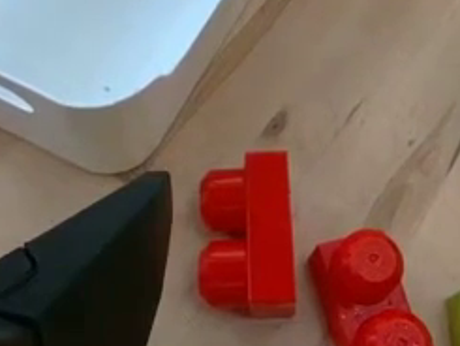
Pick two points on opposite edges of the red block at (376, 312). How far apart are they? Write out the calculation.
Physical size ≈ 3.3 cm
Edge pixels: (329, 328), (408, 303)
Size in the image = sqrt((408 - 329)^2 + (328 - 303)^2) = 83 px
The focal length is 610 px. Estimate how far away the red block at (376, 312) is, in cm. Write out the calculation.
Distance from the camera = focal length * physical size / size in the image = 610 * 3.3 / 83 = 24.3 cm
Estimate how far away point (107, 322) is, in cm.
7.6
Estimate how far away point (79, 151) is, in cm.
26.0
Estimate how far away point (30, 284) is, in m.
0.065
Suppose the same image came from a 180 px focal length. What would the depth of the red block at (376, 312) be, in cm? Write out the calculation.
Distance from the camera = focal length * physical size / size in the image = 180 * 3.3 / 83 = 7.2 cm
